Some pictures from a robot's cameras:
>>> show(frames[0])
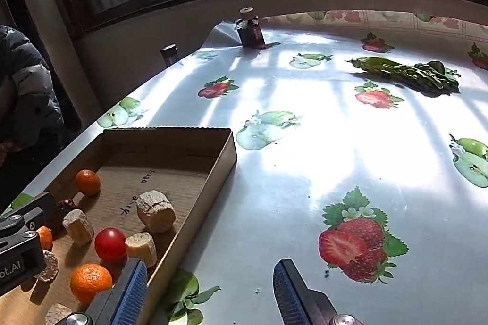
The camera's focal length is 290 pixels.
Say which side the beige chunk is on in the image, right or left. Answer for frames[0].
left
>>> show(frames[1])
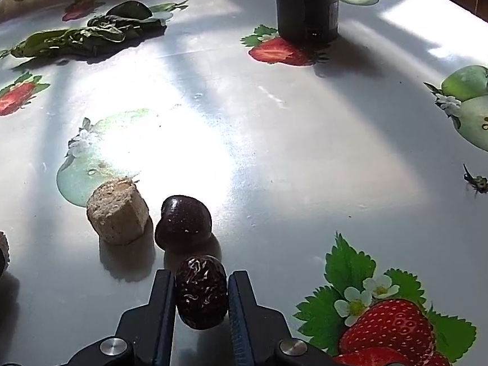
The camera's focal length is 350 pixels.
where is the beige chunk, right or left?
left
